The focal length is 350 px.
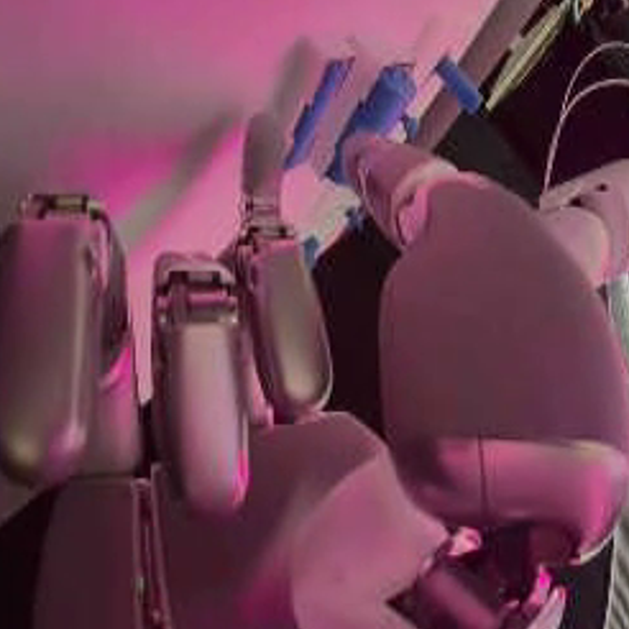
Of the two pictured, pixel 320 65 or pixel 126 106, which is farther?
pixel 320 65

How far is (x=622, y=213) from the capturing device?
28.2cm

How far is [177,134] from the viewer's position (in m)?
0.102

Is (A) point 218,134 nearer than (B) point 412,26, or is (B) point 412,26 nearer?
(A) point 218,134

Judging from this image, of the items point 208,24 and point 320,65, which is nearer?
point 208,24

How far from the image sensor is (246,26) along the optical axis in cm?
8.8

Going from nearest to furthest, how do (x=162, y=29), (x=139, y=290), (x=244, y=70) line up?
(x=162, y=29) → (x=244, y=70) → (x=139, y=290)

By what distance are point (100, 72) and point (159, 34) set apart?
0.017 meters

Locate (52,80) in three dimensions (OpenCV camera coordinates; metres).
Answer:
(-0.060, -0.038, 0.056)

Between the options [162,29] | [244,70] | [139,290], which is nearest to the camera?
[162,29]

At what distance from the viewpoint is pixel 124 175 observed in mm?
97

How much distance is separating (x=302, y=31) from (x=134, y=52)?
0.216 ft

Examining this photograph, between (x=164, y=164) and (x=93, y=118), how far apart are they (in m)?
0.037

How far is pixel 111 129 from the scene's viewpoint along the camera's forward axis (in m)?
0.080

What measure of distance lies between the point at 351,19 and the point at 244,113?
0.057 meters

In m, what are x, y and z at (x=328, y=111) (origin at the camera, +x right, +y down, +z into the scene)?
(0.006, -0.073, 0.143)

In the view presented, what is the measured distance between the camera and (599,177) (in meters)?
0.307

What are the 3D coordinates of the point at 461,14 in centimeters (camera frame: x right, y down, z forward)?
(11.3, -17.7, 20.2)

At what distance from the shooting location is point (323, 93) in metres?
0.123

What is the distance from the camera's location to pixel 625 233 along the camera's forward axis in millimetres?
284

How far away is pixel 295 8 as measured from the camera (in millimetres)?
96
